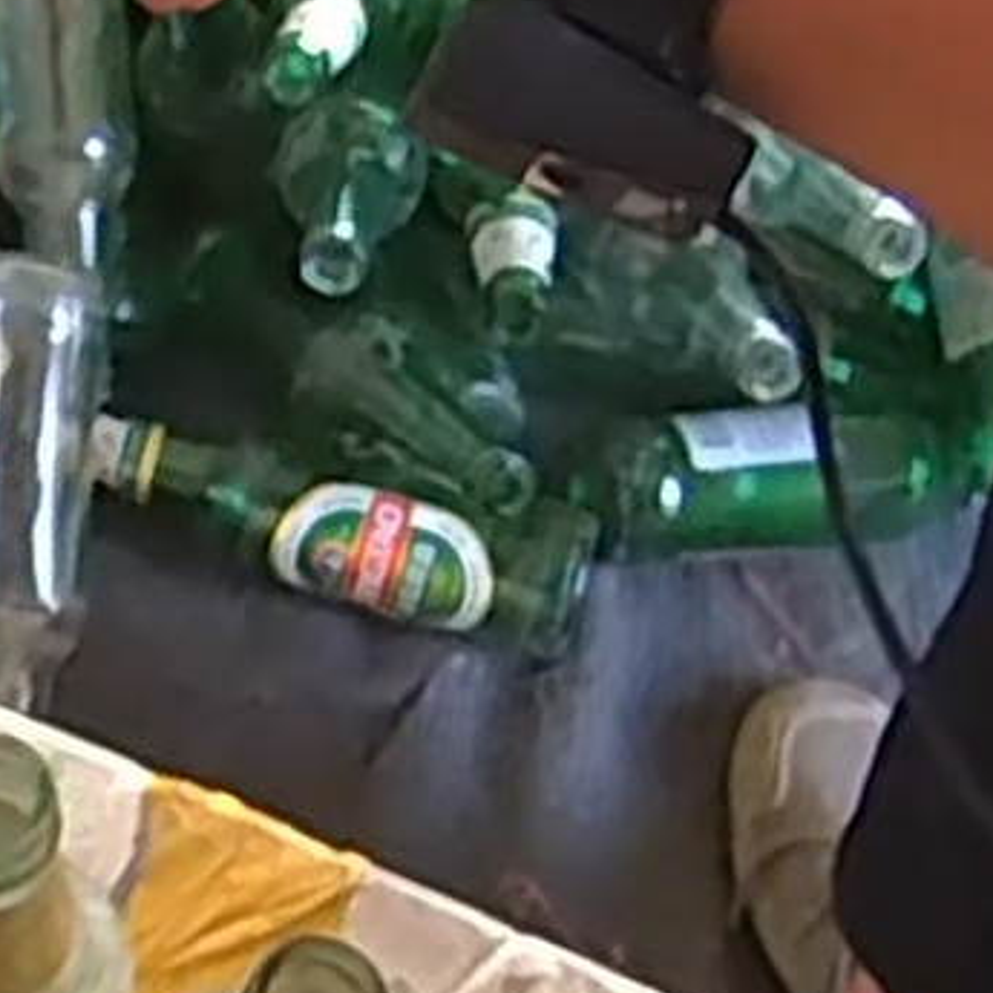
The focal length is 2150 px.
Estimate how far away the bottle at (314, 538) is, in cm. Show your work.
Opposite edges: (94, 482), (589, 583)
Physical span ≈ 22.4 cm
Span in the image = √((589 - 94)² + (583 - 482)²) = 505 px
Distance from the camera = focal length × physical span / span in the image = 2150 × 22.4 / 505 = 95.4 cm
